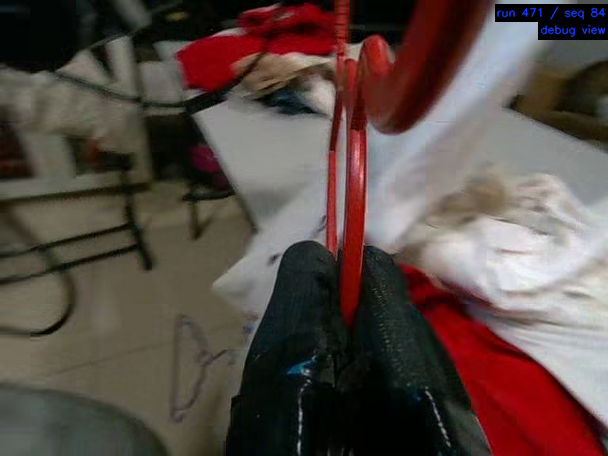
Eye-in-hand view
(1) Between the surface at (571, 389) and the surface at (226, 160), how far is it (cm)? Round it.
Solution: 46
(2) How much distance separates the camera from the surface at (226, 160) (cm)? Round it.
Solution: 55
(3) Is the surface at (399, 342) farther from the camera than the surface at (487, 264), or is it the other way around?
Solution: surface at (487, 264)
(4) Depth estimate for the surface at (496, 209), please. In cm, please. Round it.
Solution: 38
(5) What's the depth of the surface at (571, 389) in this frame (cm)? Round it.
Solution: 24
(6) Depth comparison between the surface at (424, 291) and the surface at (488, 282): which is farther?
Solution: surface at (424, 291)
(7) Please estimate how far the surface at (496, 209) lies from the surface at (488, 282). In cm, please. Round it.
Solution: 12
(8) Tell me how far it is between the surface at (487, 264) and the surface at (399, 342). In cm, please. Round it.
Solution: 26
